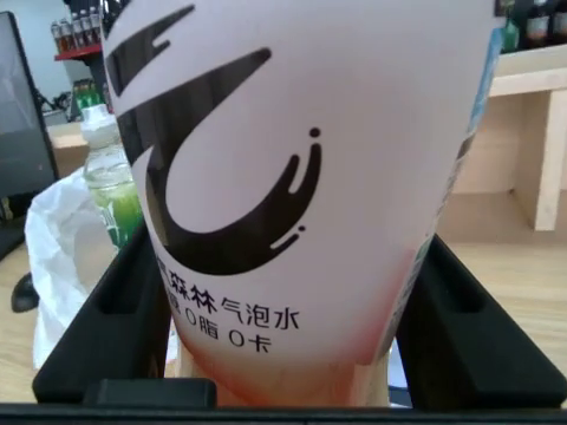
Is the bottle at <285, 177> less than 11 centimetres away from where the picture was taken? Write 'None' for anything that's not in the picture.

yes

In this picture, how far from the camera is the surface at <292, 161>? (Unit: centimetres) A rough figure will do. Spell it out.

six centimetres

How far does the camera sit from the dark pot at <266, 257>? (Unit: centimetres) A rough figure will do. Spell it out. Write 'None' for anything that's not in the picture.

None

